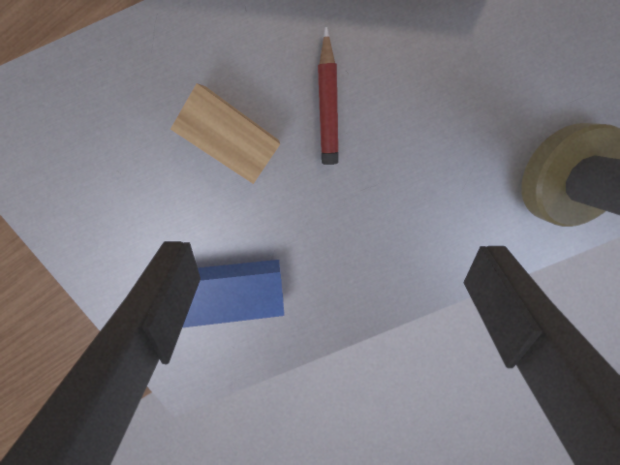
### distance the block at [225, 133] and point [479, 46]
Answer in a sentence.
A straight line from the block at [225, 133] to point [479, 46] would be 203 millimetres long.

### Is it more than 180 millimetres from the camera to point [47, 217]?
yes

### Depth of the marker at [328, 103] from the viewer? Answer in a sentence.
The marker at [328, 103] is at a depth of 229 millimetres.

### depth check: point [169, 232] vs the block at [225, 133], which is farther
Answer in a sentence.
In terms of distance to the camera, between point [169, 232] and the block at [225, 133] the larger belongs to point [169, 232].

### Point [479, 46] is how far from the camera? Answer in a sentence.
In this image, the depth of point [479, 46] is roughly 240 millimetres.

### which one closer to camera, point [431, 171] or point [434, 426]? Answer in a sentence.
Out of point [431, 171] and point [434, 426], closest to the camera is point [431, 171].

